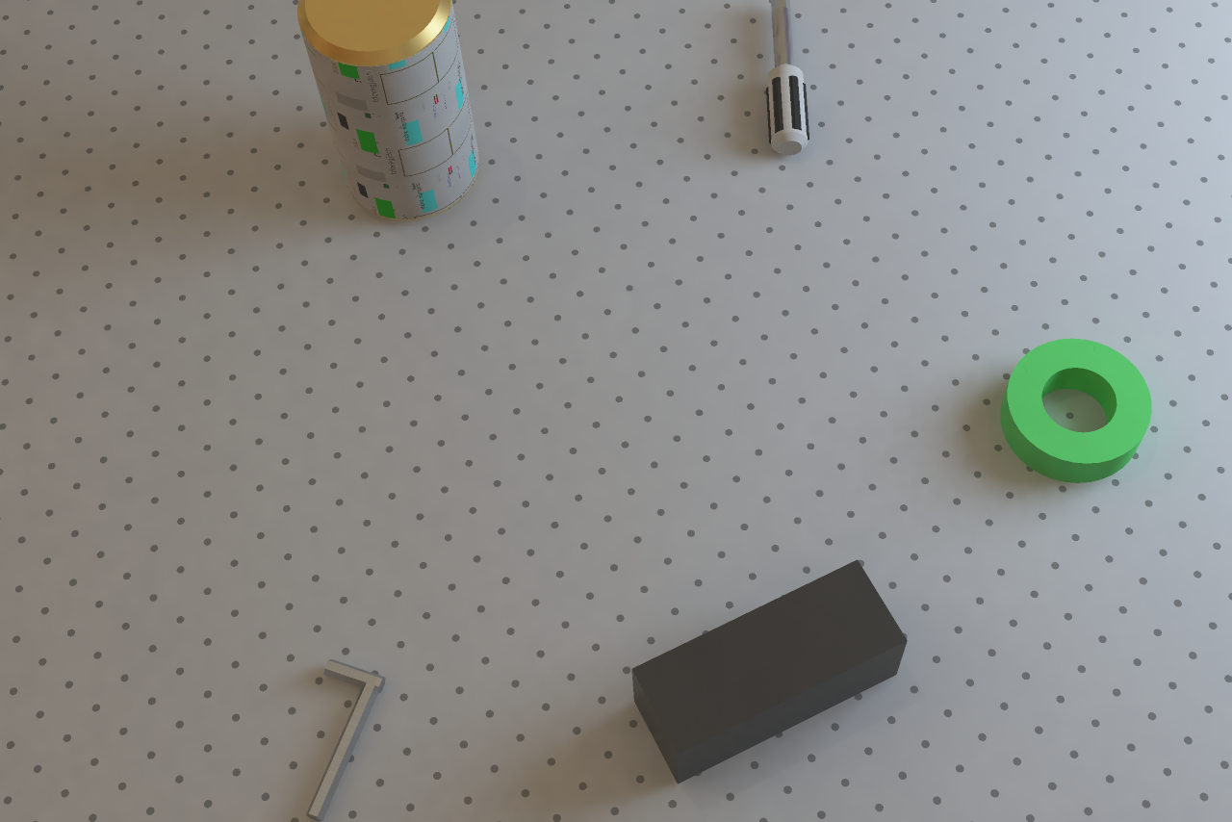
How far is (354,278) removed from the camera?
81.2 centimetres

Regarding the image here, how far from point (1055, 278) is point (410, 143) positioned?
303 mm

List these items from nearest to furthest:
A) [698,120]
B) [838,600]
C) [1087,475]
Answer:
[838,600] < [1087,475] < [698,120]

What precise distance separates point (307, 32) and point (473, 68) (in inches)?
6.00

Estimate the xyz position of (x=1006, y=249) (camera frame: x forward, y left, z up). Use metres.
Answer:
(0.807, -0.183, 0.075)

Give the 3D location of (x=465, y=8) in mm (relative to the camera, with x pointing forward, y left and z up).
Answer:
(888, 78, 208)

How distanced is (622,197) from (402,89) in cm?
13.5

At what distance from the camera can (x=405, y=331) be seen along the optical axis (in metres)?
0.80

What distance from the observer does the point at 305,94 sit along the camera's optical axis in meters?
0.86

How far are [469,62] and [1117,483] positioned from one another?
37.9 cm

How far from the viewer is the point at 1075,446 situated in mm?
736

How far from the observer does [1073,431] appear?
73.9 cm

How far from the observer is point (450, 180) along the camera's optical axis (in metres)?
0.81

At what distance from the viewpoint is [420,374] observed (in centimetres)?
78.6

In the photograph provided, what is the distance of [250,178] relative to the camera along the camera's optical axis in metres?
0.84

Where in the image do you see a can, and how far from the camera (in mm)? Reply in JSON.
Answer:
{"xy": [394, 101], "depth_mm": 744}

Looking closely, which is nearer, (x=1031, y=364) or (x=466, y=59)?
(x=1031, y=364)

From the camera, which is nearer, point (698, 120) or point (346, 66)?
point (346, 66)
